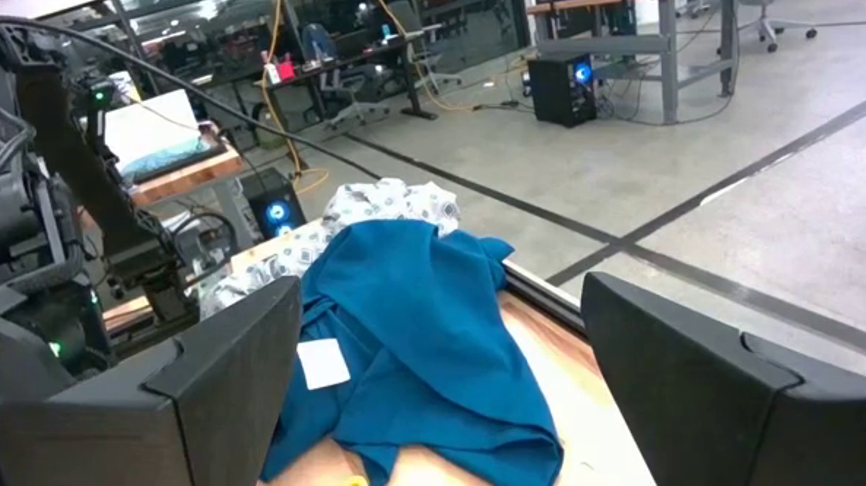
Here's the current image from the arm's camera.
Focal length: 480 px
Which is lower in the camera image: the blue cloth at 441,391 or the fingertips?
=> the blue cloth at 441,391
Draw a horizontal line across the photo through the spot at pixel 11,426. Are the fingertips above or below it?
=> above
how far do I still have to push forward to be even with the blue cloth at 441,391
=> 254 millimeters
